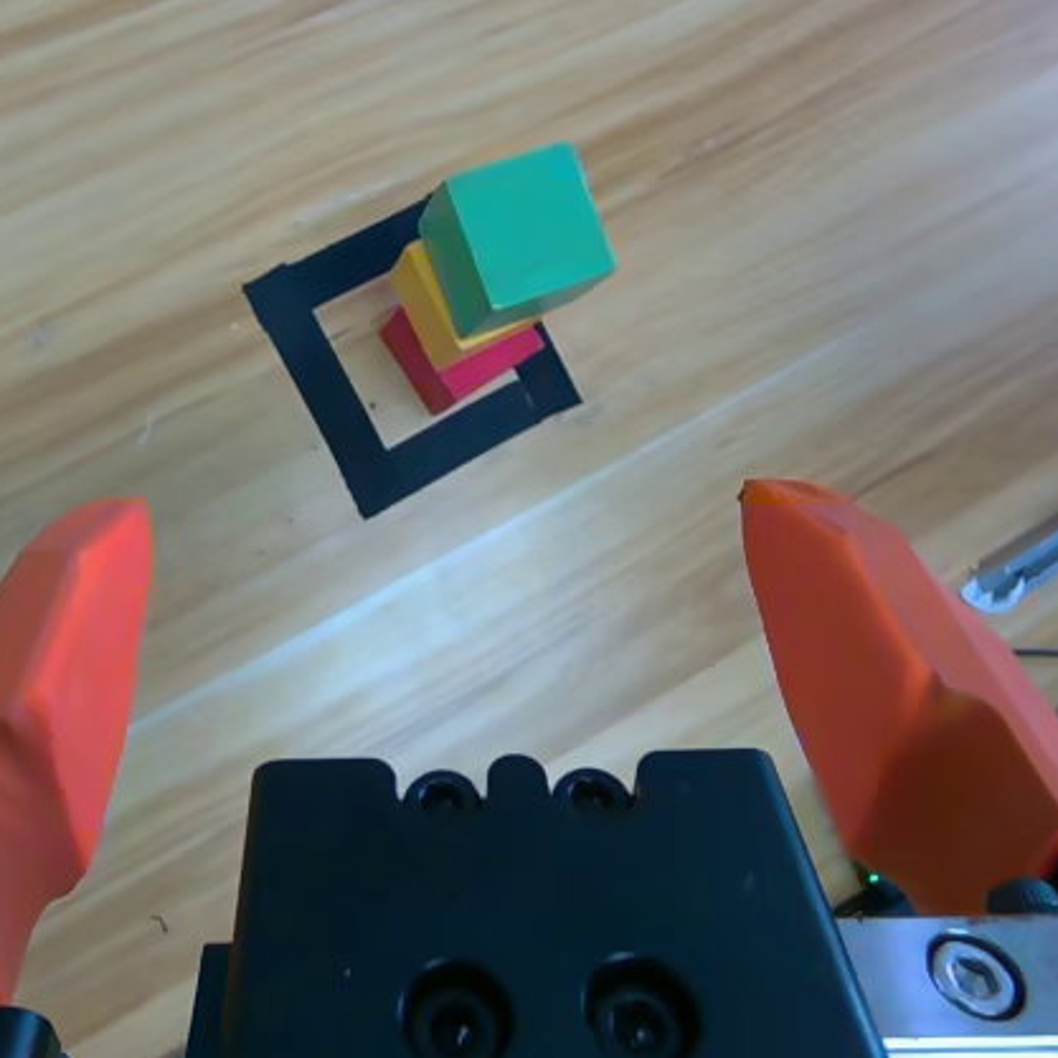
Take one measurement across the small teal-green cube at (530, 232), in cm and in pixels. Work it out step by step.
Physical span ≈ 5.0 cm
Edges: (435, 267), (597, 209)
Span in pixels = √((597 - 435)² + (267 - 209)²) = 172 px
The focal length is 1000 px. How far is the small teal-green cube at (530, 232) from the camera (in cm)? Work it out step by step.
Distance = focal length · physical span / span in pixels = 1000 · 5.0 / 172 = 29.1 cm
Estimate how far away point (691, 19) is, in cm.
43.0
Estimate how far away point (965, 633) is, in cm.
9.7
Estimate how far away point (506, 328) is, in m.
0.325
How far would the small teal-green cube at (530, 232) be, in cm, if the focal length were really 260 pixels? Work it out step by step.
Distance = focal length · physical span / span in pixels = 260 · 5.0 / 172 = 7.6 cm
